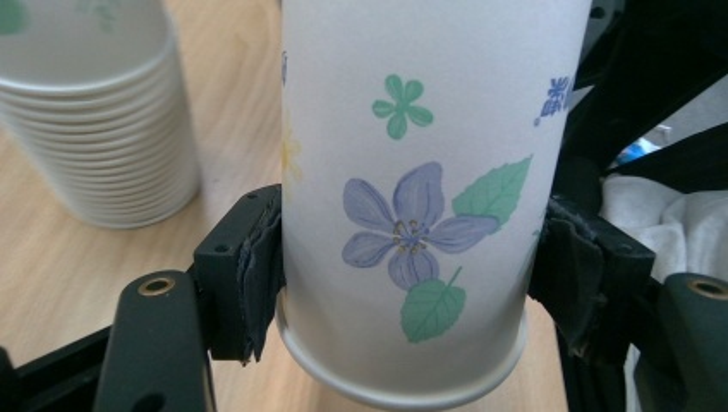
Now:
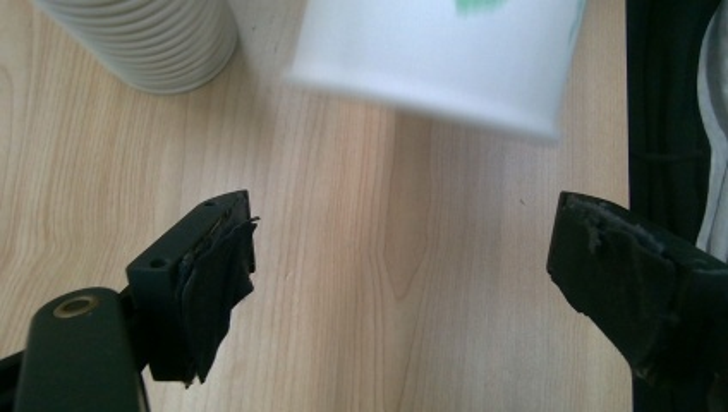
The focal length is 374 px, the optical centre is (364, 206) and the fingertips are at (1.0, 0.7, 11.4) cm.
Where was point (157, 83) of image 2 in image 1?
[105, 217]
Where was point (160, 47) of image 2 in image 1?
[120, 185]
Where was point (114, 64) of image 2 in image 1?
[67, 195]
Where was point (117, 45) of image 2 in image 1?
[78, 178]
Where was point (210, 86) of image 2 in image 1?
[159, 226]
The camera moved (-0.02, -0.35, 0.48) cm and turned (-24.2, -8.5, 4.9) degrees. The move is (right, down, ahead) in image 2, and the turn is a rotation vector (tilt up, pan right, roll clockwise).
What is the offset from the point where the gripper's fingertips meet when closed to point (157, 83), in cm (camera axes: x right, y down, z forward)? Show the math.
In image 1: (105, 217)
Lens distortion: small
Corrected for the turn = (105, 217) rotated by (24.2, 8.5, -4.9) degrees = (162, 78)
Parallax in x = 162 - 157 = 5 px, too small to triangulate
Estimated depth ~ 18.8 cm
Right of the camera = (x - centre x) * depth / focal length = (157 - 364) * 18.8 / 374 = -10.4 cm
Down from the camera = (y - centre y) * depth / focal length = (83 - 206) * 18.8 / 374 = -6.2 cm
Offset = (right, down, depth) - fingertips = (-10.4, -6.2, 18.8) - (1.0, 0.7, 11.4) = (-11.4, -6.9, 7.4) cm
Between the fingers? no
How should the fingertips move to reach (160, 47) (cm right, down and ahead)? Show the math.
In image 1: (120, 185)
Lens distortion: small
Corrected for the turn = (120, 185) rotated by (24.2, 8.5, -4.9) degrees = (165, 42)
Parallax in x = 165 - 160 = 5 px, too small to triangulate
Estimated depth ~ 16.3 cm
Right of the camera = (x - centre x) * depth / focal length = (160 - 364) * 16.3 / 374 = -8.9 cm
Down from the camera = (y - centre y) * depth / focal length = (47 - 206) * 16.3 / 374 = -6.9 cm
Offset = (right, down, depth) - fingertips = (-8.9, -6.9, 16.3) - (1.0, 0.7, 11.4) = (-9.9, -7.6, 4.9) cm
Between the fingers? no
